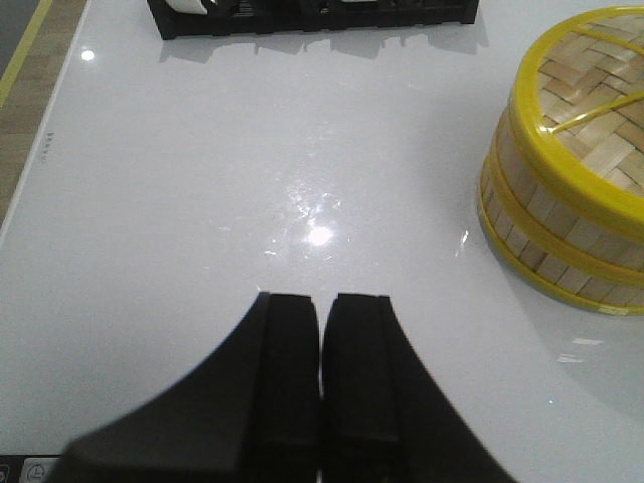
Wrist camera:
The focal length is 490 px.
The scene depth at the surface at (435, 286) is 44.0 centimeters.
Measured in 3D, the distance from the surface at (489, 261) to the surface at (435, 286) is 5.6 centimeters.
The surface at (342, 330) is at a depth of 10.0 centimeters.
The surface at (482, 352) is at a depth of 40.7 centimeters.
From the surface at (556, 372) to the surface at (380, 436) it is 37.8 centimeters.
Between the surface at (556, 372) and the surface at (380, 436), the one that lies farther from the camera is the surface at (556, 372).
The distance between the lens and the surface at (489, 261) is 45.0 centimeters.
Taking depth into account, the surface at (342, 330) and the surface at (52, 281) are 45.3 centimeters apart.
